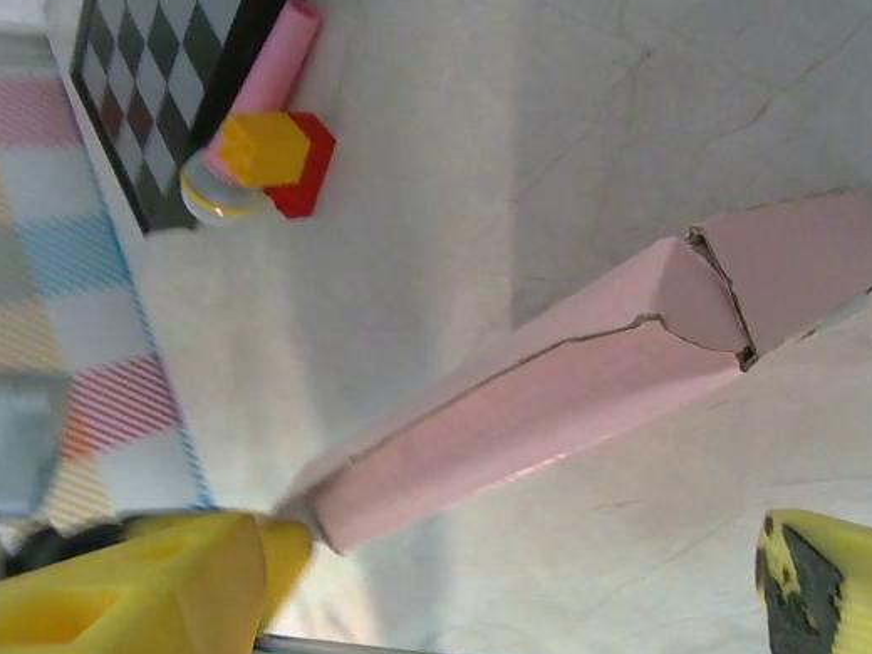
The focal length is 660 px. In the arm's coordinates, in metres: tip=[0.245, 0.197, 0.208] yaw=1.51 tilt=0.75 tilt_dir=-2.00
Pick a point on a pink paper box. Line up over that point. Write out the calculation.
Pink paper box: at (674, 324)
Going straight down, the gripper lands at: (861, 304)
Offset right in the image: about -0.001 m
Offset up in the image: about 0.022 m (measured in the arm's xy plane; from this camera angle, the point appears below the landing spot)
Image right, in the arm's axes = (cos(yaw), sin(yaw)) = (cos(1.51), sin(1.51)) = (0.061, 0.998)
Image up, in the arm's axes = (-sin(yaw), cos(yaw)) = (-0.998, 0.061)
Move = offset right * image right + offset up * image up = -0.001 * (0.061, 0.998) + 0.022 * (-0.998, 0.061) = (-0.022, 0.000) m
Goal = tip + move = (0.245, 0.197) + (-0.022, 0.000) = (0.223, 0.197) m
Distance to move = sqrt((-0.022)^2 + 0.000^2) = 0.022 m
Lined up before the move (within 0.02 m)? 0.022 >= 0.02, so no
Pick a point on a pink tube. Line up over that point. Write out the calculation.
Pink tube: at (275, 69)
Going straight down, the gripper lands at: (861, 304)
Offset right in the image: about -0.334 m
Offset up in the image: about 0.109 m
Image right, in the arm's axes = (cos(yaw), sin(yaw)) = (cos(1.51), sin(1.51)) = (0.061, 0.998)
Image up, in the arm's axes = (-sin(yaw), cos(yaw)) = (-0.998, 0.061)
Move = offset right * image right + offset up * image up = -0.334 * (0.061, 0.998) + 0.109 * (-0.998, 0.061) = (-0.129, -0.327) m
Goal = tip + move = (0.245, 0.197) + (-0.129, -0.327) = (0.116, -0.130) m
Distance to move = sqrt((-0.129)^2 + (-0.327)^2) = 0.352 m
Lined up before the move (within 0.02 m)? 0.352 >= 0.02, so no
